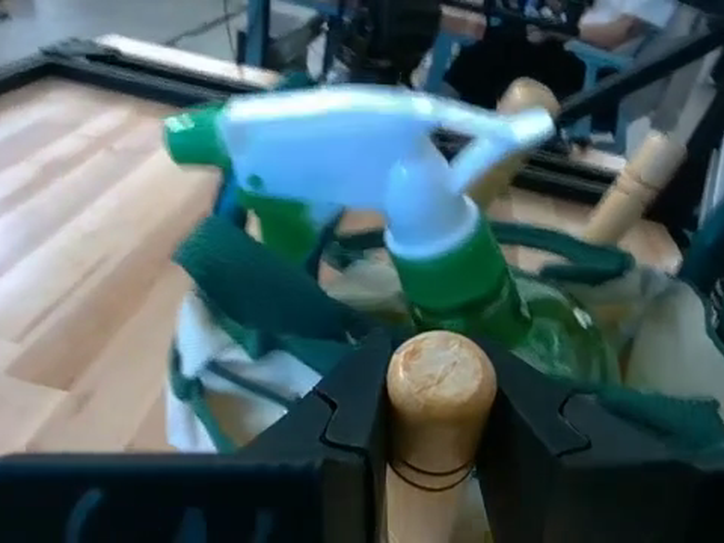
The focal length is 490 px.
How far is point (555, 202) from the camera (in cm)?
54.4
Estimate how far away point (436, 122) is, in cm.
12.7
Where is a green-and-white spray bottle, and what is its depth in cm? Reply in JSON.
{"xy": [326, 144], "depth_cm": 12.8}
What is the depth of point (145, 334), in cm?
31.0
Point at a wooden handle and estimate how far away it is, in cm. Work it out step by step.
Location: (652, 166)
Edges: (615, 179), (649, 204)
Span in pixels = √((649 − 615)² + (204 − 179)²) = 42 px
Actual span ≈ 1.9 cm
Depth = focal length × actual span ÷ span in pixels = 490 × 1.9 ÷ 42 = 22.2 cm
